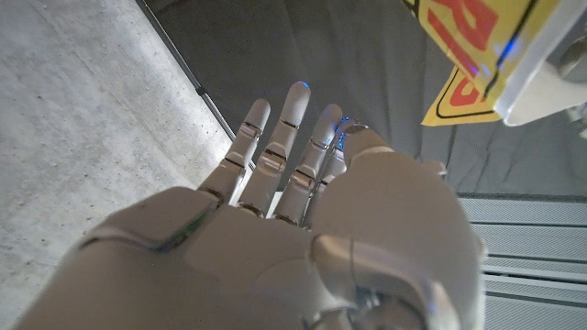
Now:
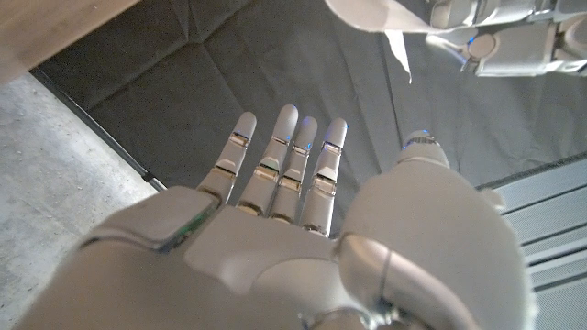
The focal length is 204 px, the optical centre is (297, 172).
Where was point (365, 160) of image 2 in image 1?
[408, 134]
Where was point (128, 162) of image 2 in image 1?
[185, 71]
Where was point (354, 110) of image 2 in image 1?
[416, 79]
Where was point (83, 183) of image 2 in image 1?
[150, 85]
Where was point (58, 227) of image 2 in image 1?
[132, 119]
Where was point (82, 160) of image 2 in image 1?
[149, 62]
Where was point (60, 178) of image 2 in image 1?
[133, 75]
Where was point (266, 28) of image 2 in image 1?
out of view
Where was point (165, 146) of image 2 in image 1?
[219, 65]
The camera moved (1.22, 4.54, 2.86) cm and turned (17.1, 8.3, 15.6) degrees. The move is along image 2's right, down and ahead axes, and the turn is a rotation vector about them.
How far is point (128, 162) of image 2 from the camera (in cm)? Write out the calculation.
In image 1: (185, 71)
Lens distortion: small, but non-square pixels can throw off triangulation
Estimated depth: about 63.6 cm
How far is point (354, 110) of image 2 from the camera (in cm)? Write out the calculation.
In image 1: (416, 79)
Lens distortion: small, but non-square pixels can throw off triangulation
Estimated depth: about 57.4 cm
